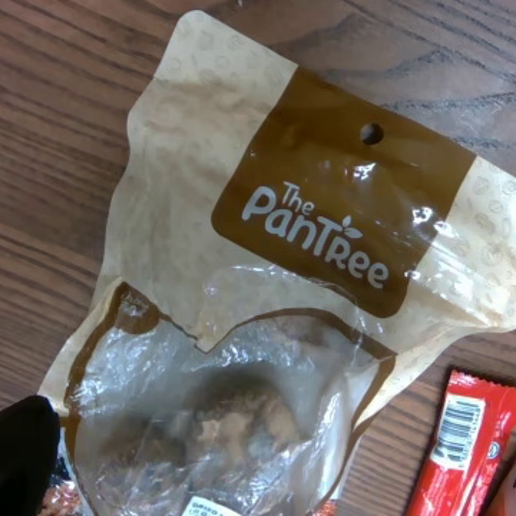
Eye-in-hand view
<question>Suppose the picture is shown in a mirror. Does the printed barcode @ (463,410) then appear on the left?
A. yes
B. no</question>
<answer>A</answer>
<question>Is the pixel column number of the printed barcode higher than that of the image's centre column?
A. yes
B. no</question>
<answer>A</answer>
